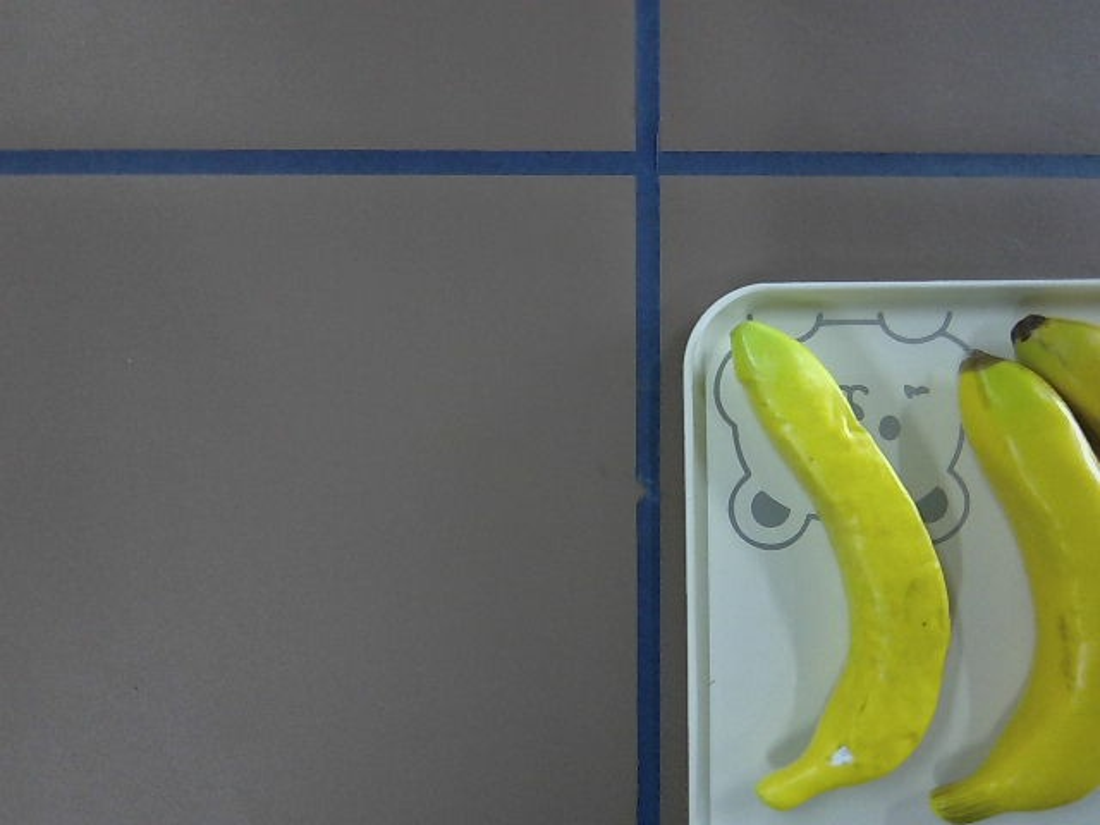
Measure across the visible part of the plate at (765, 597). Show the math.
Real size ~ 14.7 cm
Edges: (688, 552), (1018, 552)
Size in pixels = 1018 - 688 = 330 px
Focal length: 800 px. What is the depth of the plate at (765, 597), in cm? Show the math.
Depth = focal length * real size / size in pixels = 800 * 14.7 / 330 = 35.6 cm
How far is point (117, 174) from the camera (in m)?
0.323
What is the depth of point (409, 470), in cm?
33.2
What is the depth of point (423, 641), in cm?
33.6
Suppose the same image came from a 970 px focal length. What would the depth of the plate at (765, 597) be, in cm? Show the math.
Depth = focal length * real size / size in pixels = 970 * 14.7 / 330 = 43.2 cm
